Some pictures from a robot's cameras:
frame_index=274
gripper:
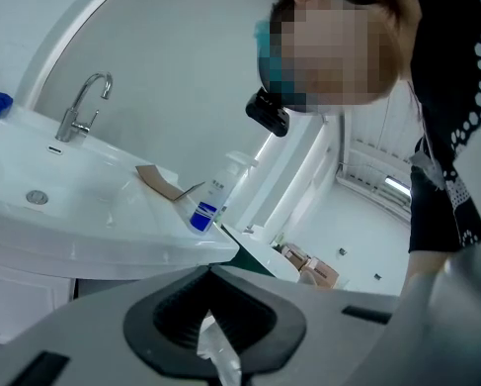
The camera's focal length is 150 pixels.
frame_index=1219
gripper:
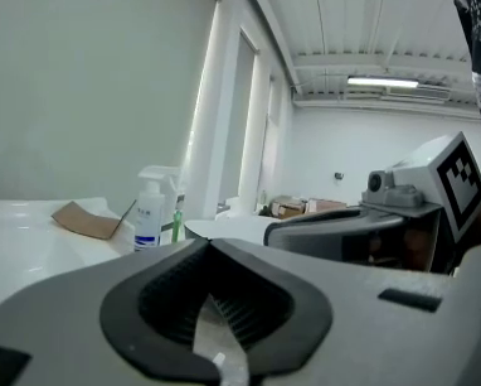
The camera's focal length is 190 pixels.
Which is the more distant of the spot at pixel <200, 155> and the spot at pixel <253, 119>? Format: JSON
{"result": "spot at pixel <253, 119>"}
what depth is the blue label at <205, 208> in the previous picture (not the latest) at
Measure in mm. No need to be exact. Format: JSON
{"result_mm": 374}
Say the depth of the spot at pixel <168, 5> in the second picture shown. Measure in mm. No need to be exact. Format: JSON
{"result_mm": 795}
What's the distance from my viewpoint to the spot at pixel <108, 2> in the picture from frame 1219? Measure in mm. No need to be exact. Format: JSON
{"result_mm": 479}
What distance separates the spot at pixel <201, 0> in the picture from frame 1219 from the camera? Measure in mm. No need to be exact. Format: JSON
{"result_mm": 1045}
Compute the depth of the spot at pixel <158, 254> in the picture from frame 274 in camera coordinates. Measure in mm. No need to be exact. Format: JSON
{"result_mm": 213}
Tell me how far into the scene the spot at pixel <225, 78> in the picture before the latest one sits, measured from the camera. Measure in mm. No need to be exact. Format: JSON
{"result_mm": 838}
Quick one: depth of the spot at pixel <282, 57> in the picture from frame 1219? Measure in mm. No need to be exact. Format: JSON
{"result_mm": 2688}
